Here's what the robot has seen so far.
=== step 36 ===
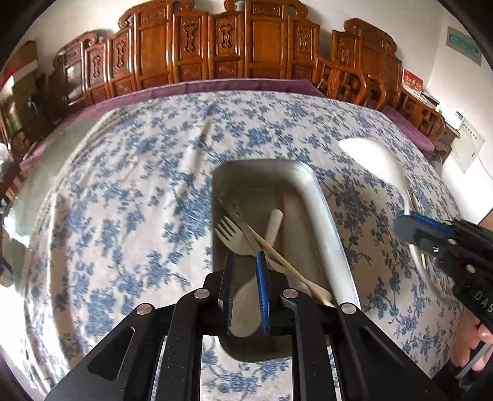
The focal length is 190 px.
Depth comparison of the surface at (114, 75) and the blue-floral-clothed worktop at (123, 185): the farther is the surface at (114, 75).
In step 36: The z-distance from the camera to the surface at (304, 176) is 9 in.
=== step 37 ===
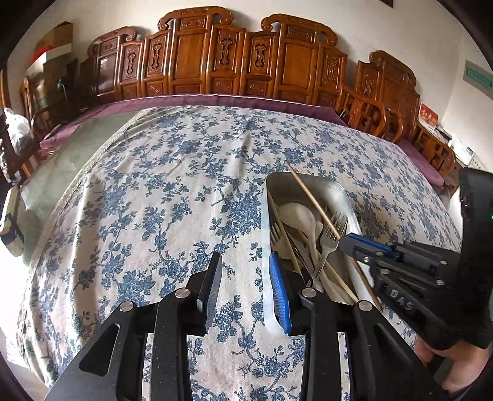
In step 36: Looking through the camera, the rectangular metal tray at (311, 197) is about 9 in away.
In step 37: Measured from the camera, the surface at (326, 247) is 9 in away.
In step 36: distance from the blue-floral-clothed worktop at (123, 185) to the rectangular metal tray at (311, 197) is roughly 11 in
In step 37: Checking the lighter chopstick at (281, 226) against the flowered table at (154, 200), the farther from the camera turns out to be the flowered table.
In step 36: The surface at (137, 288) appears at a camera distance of 7 in.
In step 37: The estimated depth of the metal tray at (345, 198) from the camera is 10 in.
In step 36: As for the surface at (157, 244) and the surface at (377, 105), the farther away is the surface at (377, 105).
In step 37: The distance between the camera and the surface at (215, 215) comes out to 11 in.
